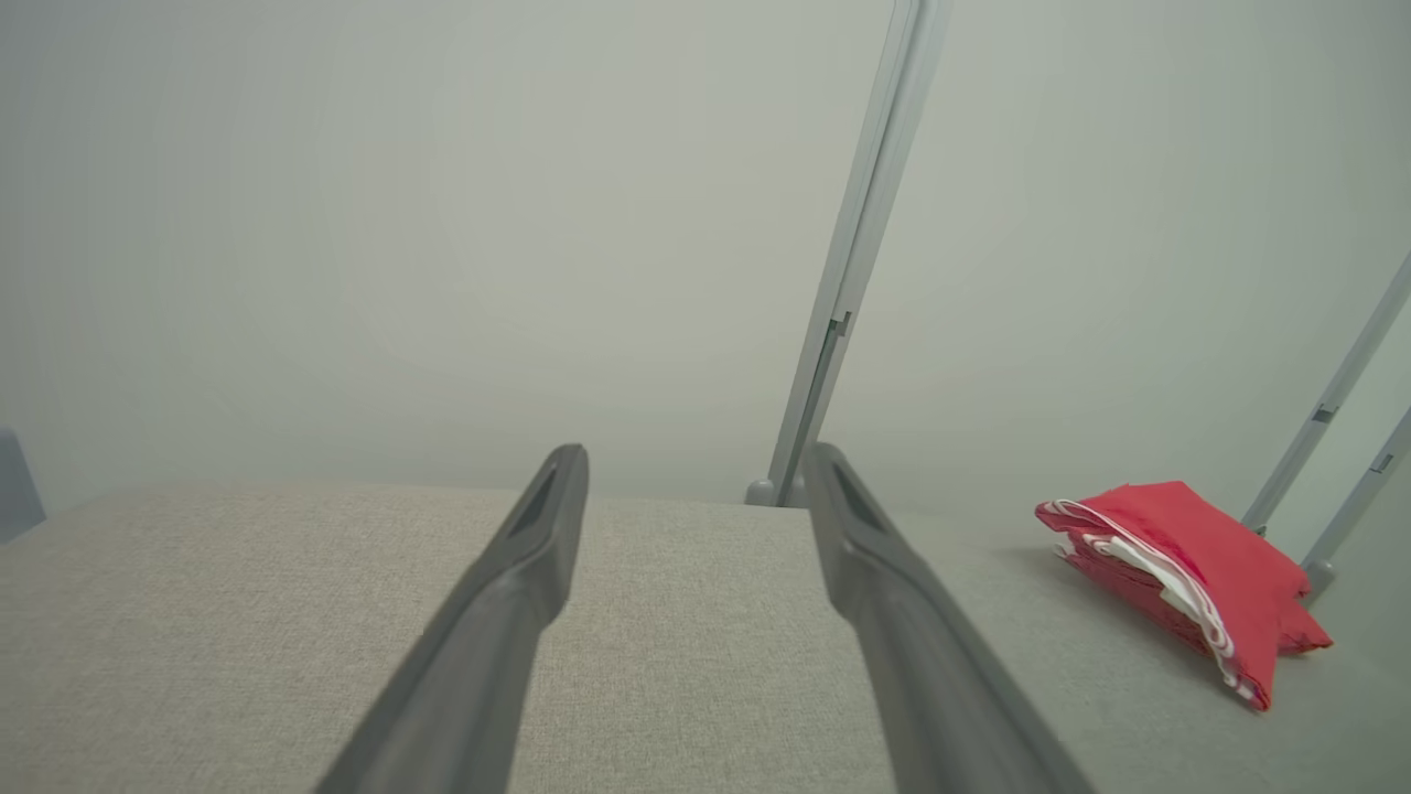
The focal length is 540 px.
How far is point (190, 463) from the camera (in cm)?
59.8
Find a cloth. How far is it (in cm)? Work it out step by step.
Pixel: (1163, 549)
Edges: (1097, 496), (1296, 652)
Span in the image = √((1296 − 1097)² + (652 − 496)²) = 253 px
Physical span ≈ 18.9 cm
Distance from the camera = focal length × physical span ÷ span in the image = 540 × 18.9 ÷ 253 = 40.3 cm
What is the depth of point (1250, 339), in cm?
87.8
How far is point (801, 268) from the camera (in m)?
0.691
